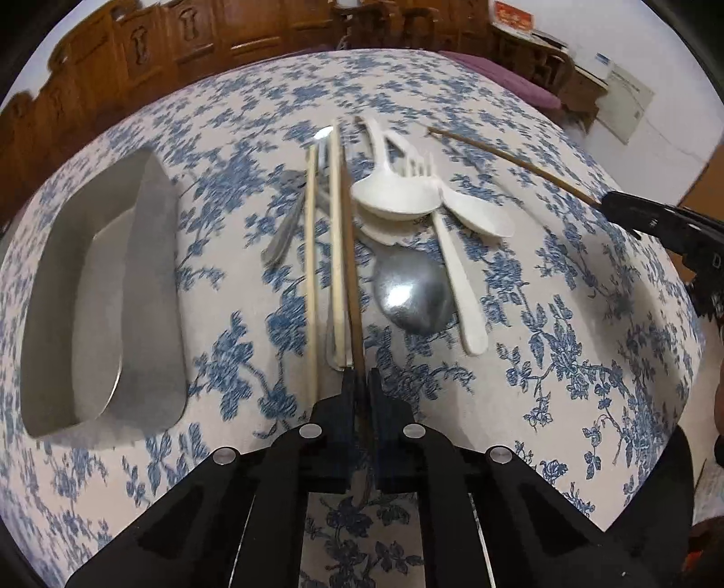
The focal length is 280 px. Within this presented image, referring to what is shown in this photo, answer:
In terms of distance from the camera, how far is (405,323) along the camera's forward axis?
0.142m

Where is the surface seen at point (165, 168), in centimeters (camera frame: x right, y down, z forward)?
(-20.2, -14.3, 20.8)

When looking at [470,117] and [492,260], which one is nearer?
[492,260]

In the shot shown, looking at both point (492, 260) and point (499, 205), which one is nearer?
point (492, 260)

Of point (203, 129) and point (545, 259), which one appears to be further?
point (203, 129)

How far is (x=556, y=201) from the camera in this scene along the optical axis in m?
0.196

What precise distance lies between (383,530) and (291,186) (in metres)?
0.220

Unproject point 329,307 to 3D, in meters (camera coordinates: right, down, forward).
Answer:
(-0.017, 0.000, 0.146)

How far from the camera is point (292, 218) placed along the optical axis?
0.173 metres

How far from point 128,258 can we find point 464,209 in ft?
0.647

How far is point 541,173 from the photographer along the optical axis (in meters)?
0.164

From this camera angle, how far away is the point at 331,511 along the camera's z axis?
10.2 cm

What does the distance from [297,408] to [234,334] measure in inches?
2.06

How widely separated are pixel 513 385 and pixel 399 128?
0.799 ft

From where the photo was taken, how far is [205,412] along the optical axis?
119 mm

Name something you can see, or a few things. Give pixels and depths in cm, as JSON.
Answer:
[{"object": "oblong metal tray", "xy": [149, 290], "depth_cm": 11.2}, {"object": "dark brown chopstick", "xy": [348, 252], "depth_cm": 15.4}, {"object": "white fork", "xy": [452, 257], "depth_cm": 15.5}, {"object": "flowered tablecloth", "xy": [565, 343], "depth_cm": 13.9}, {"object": "metal spoon", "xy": [415, 296], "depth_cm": 14.7}]

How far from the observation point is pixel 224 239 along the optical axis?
0.165 metres

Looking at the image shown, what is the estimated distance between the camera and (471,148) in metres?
0.221
